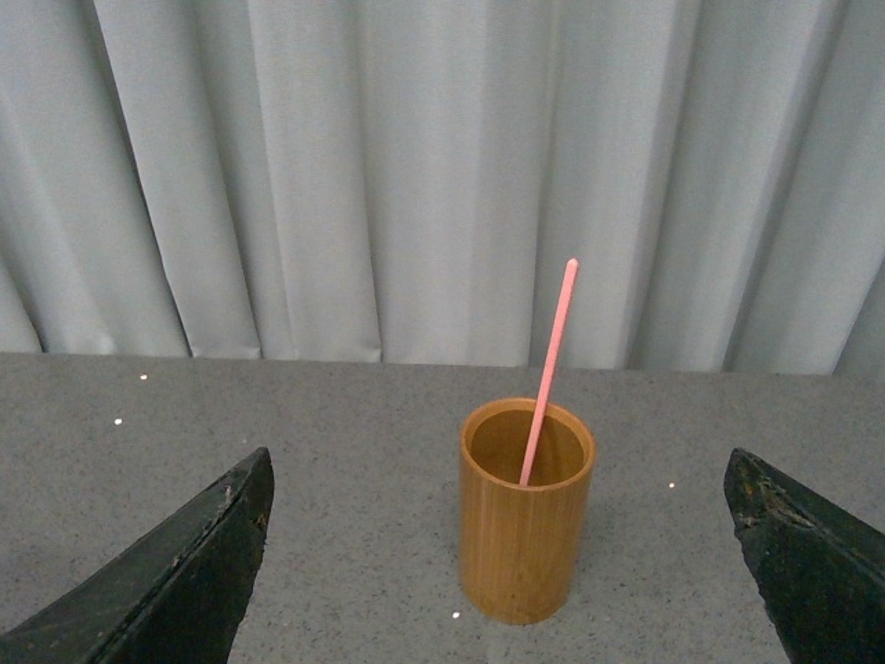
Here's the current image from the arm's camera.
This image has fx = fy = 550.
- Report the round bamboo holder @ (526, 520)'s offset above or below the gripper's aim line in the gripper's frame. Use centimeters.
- Down: 17.7 centimeters
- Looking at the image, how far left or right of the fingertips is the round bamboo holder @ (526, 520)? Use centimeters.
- Right: 3.9 centimeters
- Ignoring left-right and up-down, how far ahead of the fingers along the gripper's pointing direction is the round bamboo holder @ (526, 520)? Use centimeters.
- 14.4 centimeters
